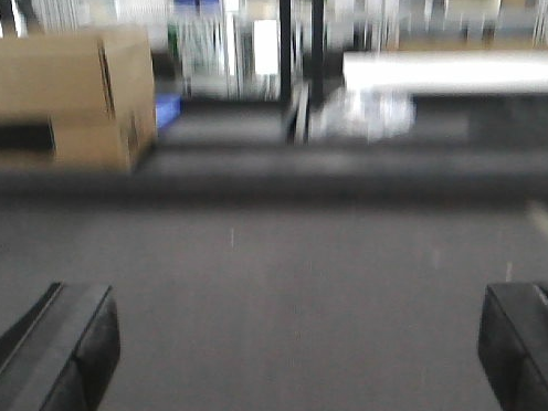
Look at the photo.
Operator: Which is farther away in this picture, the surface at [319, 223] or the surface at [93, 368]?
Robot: the surface at [319, 223]
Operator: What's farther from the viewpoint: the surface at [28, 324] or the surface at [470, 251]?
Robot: the surface at [470, 251]
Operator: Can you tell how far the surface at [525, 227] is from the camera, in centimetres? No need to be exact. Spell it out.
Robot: eighty-four centimetres
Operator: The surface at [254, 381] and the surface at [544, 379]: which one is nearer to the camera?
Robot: the surface at [544, 379]
